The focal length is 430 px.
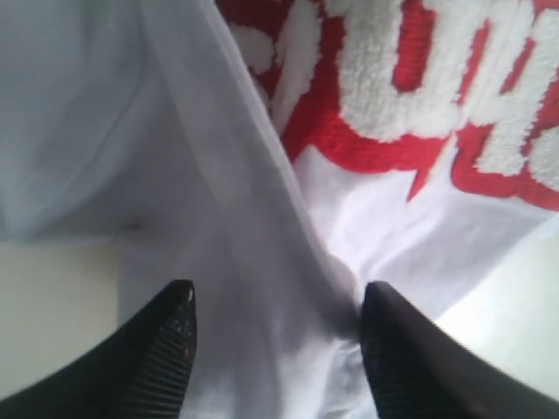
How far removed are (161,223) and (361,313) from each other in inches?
3.26

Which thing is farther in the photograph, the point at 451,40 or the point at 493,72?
the point at 493,72

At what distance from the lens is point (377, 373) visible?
105 millimetres

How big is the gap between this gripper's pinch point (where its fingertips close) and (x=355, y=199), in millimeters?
43

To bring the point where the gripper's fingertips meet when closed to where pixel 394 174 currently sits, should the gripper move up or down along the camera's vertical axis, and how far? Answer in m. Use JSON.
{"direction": "up", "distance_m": 0.038}

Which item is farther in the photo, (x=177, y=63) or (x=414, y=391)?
(x=177, y=63)

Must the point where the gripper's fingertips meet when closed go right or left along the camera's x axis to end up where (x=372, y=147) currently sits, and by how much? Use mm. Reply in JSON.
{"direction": "right", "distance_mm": 28}

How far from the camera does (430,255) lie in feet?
0.67

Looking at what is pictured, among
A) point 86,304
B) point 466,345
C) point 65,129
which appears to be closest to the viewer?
point 65,129

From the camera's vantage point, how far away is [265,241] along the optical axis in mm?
135

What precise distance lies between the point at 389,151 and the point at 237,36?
0.232ft

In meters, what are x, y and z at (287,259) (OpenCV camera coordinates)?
(0.003, 0.021, 0.132)

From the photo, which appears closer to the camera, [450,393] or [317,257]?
[450,393]

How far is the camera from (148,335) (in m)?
0.09

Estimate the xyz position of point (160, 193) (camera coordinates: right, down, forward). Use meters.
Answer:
(-0.044, 0.000, 0.160)

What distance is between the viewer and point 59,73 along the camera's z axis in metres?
0.14

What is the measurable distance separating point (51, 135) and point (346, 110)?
9.8 centimetres

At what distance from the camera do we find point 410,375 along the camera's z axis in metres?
0.08

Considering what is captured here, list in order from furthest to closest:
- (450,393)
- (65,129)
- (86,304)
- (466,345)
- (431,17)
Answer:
(466,345), (86,304), (65,129), (431,17), (450,393)

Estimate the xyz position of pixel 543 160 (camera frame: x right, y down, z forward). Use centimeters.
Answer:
(11.4, -1.4, 18.7)

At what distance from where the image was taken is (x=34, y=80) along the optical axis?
141mm

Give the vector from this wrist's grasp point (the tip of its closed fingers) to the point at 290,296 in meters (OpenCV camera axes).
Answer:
(0.004, 0.000, 0.012)

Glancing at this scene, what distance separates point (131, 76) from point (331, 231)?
0.09m

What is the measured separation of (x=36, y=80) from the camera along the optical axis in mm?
141

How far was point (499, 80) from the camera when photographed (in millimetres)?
164

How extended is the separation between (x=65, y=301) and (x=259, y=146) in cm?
13.2
